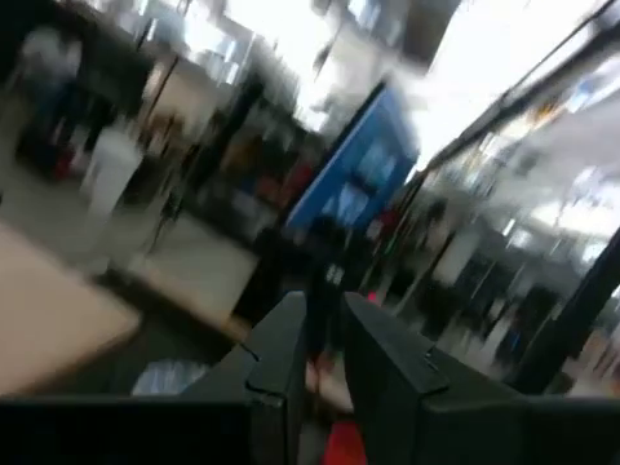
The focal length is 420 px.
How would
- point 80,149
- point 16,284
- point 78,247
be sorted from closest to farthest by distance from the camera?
point 16,284
point 78,247
point 80,149

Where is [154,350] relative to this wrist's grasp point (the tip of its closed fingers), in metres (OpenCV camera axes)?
(-0.255, 0.170, 0.547)

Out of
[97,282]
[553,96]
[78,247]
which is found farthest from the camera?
[553,96]

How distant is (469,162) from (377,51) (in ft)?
4.88

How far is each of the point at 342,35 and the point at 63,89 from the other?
306.4 cm

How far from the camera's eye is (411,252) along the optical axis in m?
4.52

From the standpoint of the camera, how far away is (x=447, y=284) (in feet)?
14.79

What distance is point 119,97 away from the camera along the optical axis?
4.51m

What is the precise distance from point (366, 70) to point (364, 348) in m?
4.66

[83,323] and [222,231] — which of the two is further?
[222,231]

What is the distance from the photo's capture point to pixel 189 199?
1.30 metres

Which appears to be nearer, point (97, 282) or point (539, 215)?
point (97, 282)

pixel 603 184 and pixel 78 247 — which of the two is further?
pixel 603 184

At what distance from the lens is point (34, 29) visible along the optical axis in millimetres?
4343

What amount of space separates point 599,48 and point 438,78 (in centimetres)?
133.5

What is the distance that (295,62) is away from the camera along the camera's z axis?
4415 millimetres

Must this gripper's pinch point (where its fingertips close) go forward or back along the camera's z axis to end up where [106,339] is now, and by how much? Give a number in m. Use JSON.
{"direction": "forward", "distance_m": 0.238}

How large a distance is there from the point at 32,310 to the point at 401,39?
462.3 centimetres

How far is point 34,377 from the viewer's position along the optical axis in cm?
26.5

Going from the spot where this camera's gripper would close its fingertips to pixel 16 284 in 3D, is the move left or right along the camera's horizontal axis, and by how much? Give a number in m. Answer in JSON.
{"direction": "left", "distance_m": 0.258}

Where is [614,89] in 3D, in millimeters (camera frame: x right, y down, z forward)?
(2762, -1298, 3949)

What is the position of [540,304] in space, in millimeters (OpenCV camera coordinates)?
(2372, 742, 4422)

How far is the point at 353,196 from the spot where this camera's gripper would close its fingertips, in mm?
1132

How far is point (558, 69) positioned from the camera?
3.71 m

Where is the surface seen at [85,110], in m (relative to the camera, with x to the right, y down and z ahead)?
(-2.452, -1.334, 4.429)

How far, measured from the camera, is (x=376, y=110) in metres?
1.13

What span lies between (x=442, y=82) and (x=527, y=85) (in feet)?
2.53
